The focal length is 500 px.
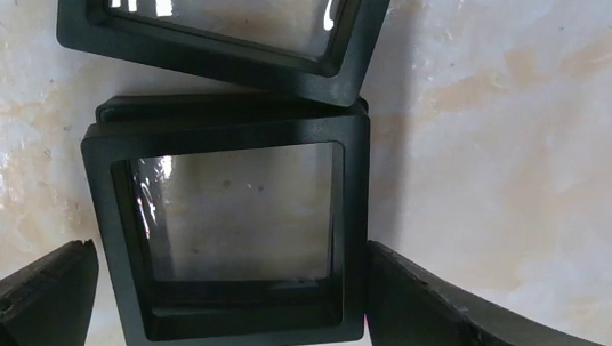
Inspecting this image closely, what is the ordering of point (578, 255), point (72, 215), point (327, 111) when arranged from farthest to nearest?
point (578, 255)
point (72, 215)
point (327, 111)

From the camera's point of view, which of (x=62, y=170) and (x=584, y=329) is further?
(x=584, y=329)

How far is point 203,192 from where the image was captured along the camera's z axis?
0.14 m

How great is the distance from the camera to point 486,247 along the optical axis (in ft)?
0.53

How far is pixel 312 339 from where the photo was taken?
5.77 inches

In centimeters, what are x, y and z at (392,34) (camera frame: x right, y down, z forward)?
(2.1, -3.5, 13.1)

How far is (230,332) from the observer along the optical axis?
0.14 metres

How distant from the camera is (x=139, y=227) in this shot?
0.14 metres

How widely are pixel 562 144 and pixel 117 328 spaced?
0.15m

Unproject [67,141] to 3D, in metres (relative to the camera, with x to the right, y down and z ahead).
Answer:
(-0.068, -0.009, 0.134)

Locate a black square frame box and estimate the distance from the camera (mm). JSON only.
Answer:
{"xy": [236, 225], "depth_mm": 150}

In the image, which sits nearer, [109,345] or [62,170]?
[62,170]

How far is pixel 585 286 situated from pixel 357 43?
0.12 m

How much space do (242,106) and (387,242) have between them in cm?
6.5

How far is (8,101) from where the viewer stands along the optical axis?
127mm

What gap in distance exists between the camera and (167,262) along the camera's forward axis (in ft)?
0.50

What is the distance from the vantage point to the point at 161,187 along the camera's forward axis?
14.2 cm
